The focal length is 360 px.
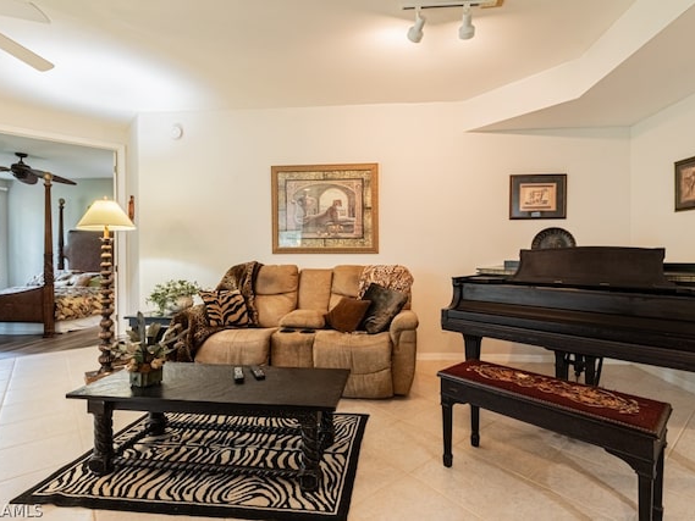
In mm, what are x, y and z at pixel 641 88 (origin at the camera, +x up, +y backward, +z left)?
(1332, -2775, -2273)

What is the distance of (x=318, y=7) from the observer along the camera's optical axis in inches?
87.7

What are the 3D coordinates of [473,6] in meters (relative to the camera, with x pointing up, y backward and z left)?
(1.56, -2.20, -0.77)

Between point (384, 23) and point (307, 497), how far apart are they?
9.16ft

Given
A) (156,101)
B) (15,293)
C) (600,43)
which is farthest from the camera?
(15,293)

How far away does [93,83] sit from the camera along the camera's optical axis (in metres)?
3.26

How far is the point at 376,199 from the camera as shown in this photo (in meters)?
3.78

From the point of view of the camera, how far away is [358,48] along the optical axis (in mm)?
2682

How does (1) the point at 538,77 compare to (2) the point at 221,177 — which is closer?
(1) the point at 538,77

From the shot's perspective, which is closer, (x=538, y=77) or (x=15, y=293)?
(x=538, y=77)

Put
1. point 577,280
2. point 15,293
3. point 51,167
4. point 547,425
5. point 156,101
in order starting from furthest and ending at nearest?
point 51,167, point 15,293, point 156,101, point 577,280, point 547,425

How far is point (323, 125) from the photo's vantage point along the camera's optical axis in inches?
151

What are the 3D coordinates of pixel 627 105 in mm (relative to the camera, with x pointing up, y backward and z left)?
(1327, -3068, -2389)

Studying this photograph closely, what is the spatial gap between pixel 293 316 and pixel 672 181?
137 inches

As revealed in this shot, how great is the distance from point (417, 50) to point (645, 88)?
1795mm

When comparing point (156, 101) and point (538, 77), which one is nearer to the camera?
point (538, 77)

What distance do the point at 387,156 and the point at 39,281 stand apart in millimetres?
6170

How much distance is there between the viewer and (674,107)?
120 inches

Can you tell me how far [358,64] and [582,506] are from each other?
10.3 ft

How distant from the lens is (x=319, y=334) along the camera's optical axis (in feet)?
9.35

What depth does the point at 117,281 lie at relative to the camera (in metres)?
4.42

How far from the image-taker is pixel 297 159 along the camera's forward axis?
12.8ft

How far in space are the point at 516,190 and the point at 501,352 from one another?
1670 mm
